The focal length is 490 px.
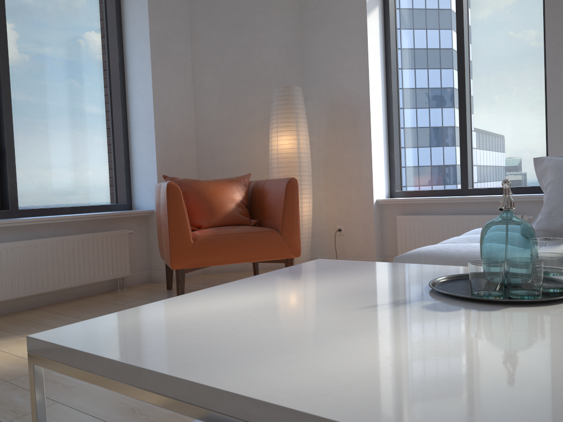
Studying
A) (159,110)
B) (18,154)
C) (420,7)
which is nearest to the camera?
(18,154)

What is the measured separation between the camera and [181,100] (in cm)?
417

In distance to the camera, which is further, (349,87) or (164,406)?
(349,87)

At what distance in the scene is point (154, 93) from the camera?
393 cm

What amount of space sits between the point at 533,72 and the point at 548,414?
383 cm

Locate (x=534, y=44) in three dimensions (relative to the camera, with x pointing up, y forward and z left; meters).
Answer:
(1.28, 3.74, -1.94)

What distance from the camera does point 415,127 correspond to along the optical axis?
4318 millimetres

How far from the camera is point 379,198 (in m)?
4.18

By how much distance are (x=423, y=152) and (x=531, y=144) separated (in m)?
0.86

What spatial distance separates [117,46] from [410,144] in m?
2.64

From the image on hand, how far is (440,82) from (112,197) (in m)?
2.96

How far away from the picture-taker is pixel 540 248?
3.64 feet

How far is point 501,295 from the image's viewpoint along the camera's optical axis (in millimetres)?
1057

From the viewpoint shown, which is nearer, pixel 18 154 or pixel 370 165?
pixel 18 154

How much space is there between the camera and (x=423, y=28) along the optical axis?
4230 mm

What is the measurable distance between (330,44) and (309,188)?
51.5 inches

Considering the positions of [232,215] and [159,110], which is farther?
[159,110]

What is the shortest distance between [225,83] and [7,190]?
6.42 ft

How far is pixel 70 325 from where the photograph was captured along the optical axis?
102 centimetres

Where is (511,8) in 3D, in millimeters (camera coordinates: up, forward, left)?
(1584, 3813, -1799)

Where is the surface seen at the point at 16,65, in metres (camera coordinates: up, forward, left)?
(1.05, 3.51, 1.91)

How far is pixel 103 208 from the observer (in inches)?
154

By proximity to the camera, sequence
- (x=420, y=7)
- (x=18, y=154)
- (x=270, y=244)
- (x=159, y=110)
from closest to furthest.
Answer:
(x=270, y=244), (x=18, y=154), (x=159, y=110), (x=420, y=7)
